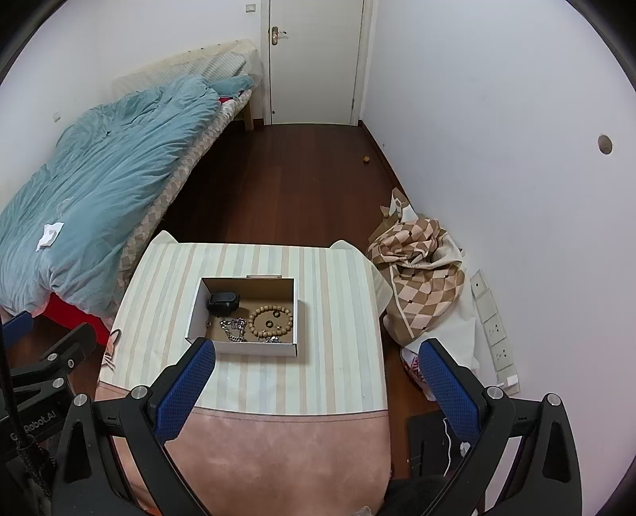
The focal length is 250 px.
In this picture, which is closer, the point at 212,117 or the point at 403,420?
the point at 403,420

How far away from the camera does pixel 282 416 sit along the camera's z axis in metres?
0.344

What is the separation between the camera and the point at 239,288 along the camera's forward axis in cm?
43.8

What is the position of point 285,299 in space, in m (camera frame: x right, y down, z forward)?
(-0.061, 0.057, 0.470)

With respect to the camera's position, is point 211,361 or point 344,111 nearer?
point 211,361

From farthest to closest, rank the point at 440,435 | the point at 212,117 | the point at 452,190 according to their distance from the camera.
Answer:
the point at 212,117, the point at 452,190, the point at 440,435

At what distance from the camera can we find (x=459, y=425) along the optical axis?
6.6 centimetres

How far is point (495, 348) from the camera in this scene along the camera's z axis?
1.993 ft

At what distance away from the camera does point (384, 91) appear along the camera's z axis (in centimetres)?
140.3

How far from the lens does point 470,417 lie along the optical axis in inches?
2.39

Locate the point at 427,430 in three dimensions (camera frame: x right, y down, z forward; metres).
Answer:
(0.386, 0.560, 0.652)

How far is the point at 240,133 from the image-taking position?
1977mm

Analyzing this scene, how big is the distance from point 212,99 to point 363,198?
110.1 centimetres

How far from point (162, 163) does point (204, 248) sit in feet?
1.375

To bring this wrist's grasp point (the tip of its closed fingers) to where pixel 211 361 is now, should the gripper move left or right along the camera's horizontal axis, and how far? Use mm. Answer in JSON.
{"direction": "left", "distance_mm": 52}

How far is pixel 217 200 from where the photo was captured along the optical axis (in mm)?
1357

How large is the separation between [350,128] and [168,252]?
86.70 inches

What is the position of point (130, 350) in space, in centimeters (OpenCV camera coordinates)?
(-38.3, 16.7, 37.7)

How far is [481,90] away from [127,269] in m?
1.267

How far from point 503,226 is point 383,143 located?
4.366ft

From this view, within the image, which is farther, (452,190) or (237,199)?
(237,199)

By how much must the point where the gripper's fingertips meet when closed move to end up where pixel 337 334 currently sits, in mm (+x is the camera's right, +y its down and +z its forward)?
(38, 82, 308)

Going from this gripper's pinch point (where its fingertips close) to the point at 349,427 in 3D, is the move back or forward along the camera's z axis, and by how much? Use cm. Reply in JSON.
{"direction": "forward", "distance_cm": 20.7}

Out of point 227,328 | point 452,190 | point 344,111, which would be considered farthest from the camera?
point 344,111

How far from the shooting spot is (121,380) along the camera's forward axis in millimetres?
335

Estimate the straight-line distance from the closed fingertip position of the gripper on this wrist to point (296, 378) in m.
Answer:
0.297

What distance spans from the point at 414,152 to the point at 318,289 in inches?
42.89
